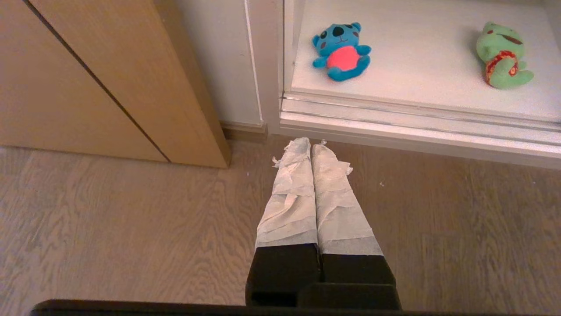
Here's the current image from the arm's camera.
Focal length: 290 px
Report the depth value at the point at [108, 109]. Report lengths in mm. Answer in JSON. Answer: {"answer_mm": 540}
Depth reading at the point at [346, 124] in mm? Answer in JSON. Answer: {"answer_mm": 751}
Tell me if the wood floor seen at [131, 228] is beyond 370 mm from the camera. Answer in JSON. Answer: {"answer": true}
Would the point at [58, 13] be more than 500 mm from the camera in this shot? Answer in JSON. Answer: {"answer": false}
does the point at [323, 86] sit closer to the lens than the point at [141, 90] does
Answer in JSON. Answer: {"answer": false}
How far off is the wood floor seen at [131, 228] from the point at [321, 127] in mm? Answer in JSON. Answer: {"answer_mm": 552}
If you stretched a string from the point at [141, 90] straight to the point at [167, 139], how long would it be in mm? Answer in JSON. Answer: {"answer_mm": 182}
